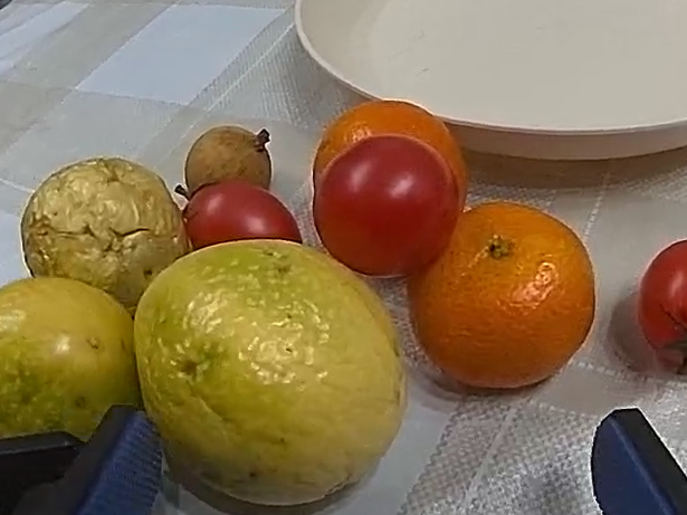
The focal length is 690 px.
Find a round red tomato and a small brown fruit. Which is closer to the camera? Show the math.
Round red tomato: at (388, 197), depth: about 14.4 cm
Small brown fruit: at (227, 152), depth: about 19.2 cm
Comparison: 14.4 < 19.2
Closer: round red tomato
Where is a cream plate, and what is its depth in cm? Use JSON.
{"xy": [562, 20], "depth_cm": 24.4}
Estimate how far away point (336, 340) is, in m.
0.117
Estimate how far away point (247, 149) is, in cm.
19.5
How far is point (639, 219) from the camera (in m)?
0.179
